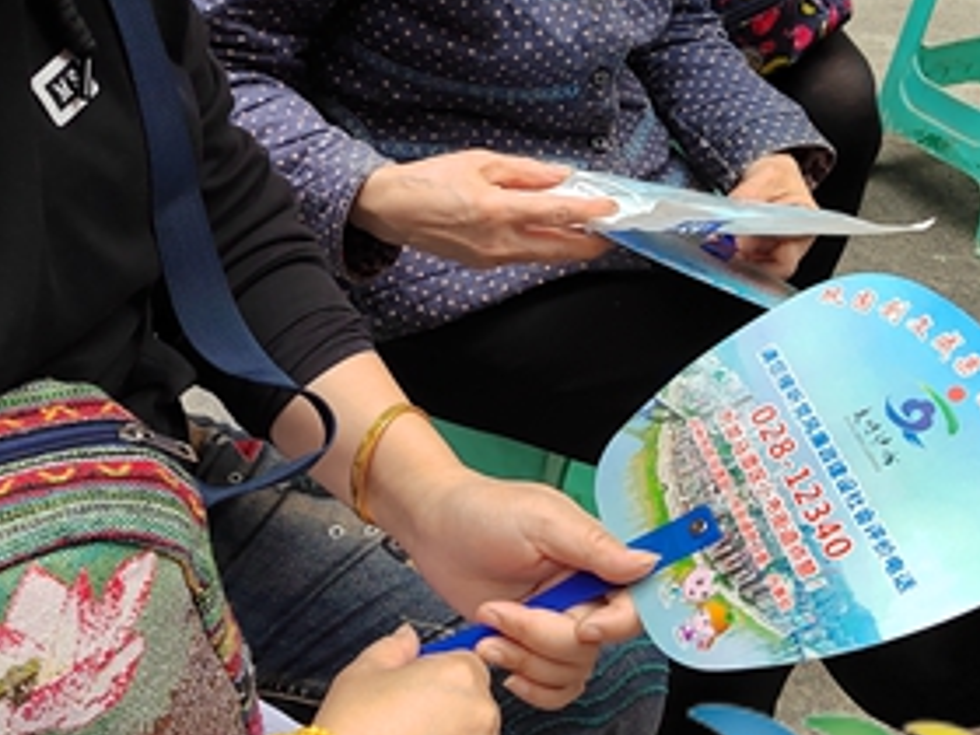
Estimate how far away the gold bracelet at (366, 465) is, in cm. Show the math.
Opposite edges: (407, 398), (357, 517)
Actual size ≈ 6.6 cm
Apparent size = √((407 - 357)² + (517 - 398)²) = 129 px
Focal length ≈ 1490 px
Distance = focal length × actual size / apparent size = 1490 × 6.6 / 129 = 76.2 cm
